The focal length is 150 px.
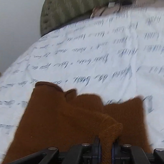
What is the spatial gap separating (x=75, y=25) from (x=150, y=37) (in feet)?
1.147

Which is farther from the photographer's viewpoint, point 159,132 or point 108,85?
point 108,85

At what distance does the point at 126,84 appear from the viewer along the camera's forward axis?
0.241m

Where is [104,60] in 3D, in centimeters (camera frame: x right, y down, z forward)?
(4.7, -4.7, 32.5)

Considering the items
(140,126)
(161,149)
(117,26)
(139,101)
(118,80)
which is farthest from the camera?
(117,26)

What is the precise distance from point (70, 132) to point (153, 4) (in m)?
0.867

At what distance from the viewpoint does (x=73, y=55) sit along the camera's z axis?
40.3 centimetres

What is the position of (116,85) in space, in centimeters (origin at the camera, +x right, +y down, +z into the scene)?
(5.8, 0.6, 24.8)

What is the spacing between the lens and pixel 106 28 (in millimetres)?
449

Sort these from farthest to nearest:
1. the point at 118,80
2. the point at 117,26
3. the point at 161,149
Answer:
1. the point at 117,26
2. the point at 118,80
3. the point at 161,149

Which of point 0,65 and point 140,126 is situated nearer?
point 140,126

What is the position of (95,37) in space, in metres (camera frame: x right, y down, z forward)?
(0.037, -0.130, 0.436)

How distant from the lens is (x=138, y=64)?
26.4cm

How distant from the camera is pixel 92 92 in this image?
263 mm

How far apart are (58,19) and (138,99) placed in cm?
104.1

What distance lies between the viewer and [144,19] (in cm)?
38.1

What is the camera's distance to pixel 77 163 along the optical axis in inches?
2.81

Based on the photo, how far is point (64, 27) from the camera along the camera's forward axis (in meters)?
0.633

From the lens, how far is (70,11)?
1.055m

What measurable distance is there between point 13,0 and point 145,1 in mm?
937

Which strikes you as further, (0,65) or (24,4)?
(0,65)

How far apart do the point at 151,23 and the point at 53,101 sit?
317 millimetres

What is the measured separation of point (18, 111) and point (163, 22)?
41.5cm
